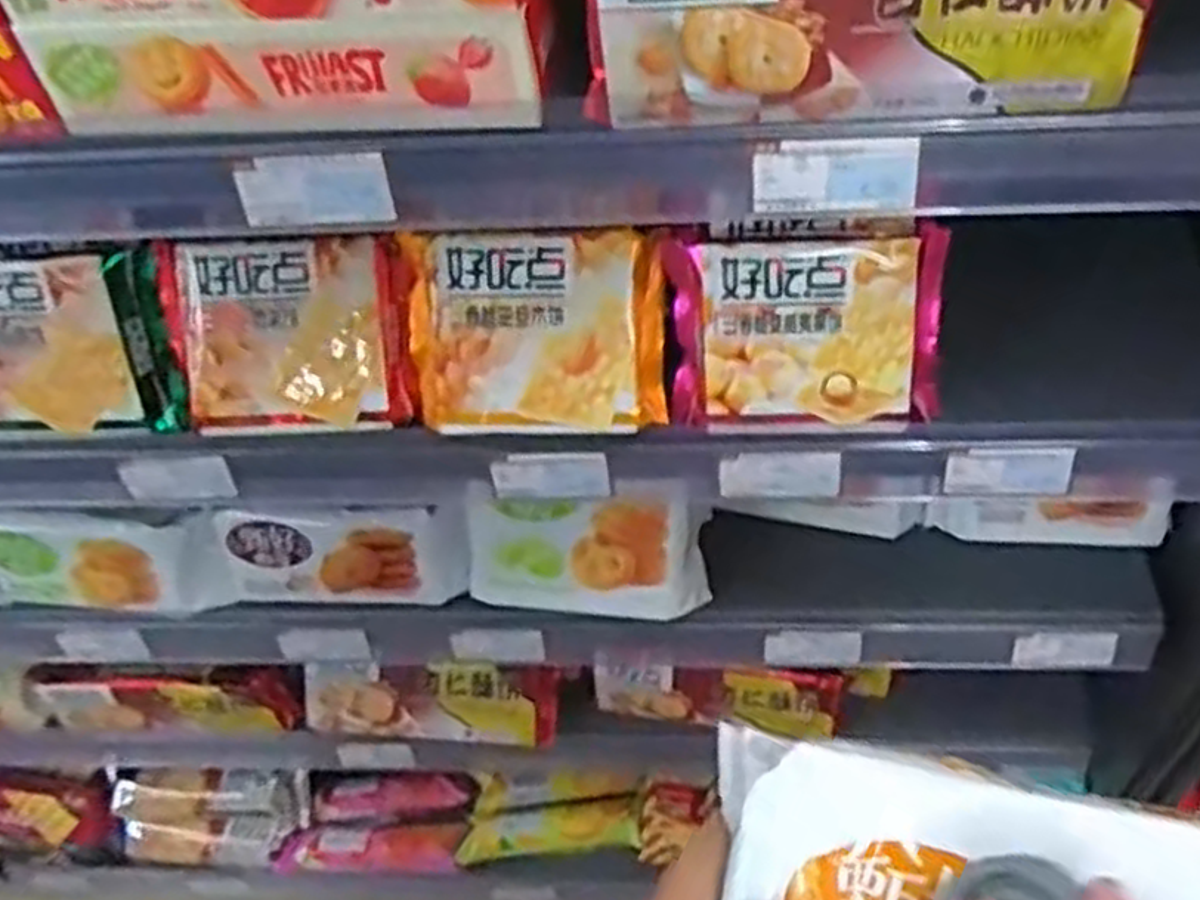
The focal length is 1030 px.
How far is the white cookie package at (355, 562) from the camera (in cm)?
79.6
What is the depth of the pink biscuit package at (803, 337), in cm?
60.1
